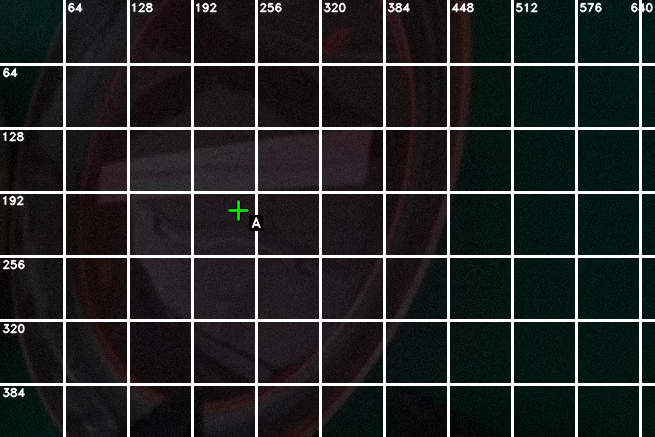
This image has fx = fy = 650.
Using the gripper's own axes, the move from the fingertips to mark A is 0.4 inches left, 1.0 inches up and 2.4 inches forward.
